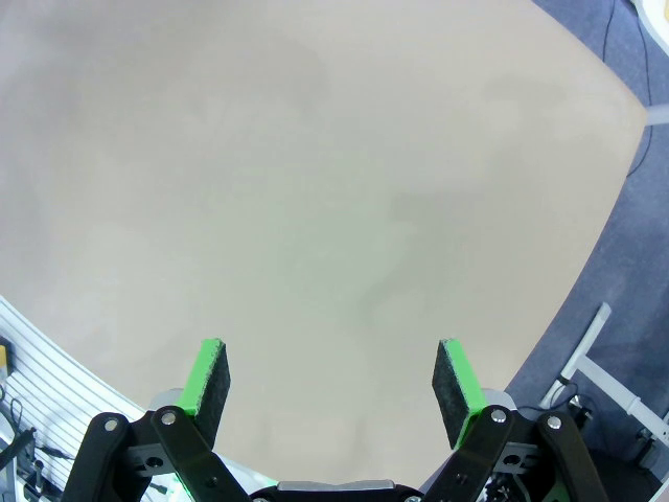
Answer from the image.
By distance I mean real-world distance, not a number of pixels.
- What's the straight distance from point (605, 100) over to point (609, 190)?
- 10.5 cm
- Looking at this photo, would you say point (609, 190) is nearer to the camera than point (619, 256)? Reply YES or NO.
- YES
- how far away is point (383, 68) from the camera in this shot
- 31.9 cm
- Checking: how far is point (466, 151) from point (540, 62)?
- 13.9 cm
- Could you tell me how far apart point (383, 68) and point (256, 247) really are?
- 20.7 cm
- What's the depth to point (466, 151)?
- 33.4 cm
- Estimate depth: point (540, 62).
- 31.5 cm
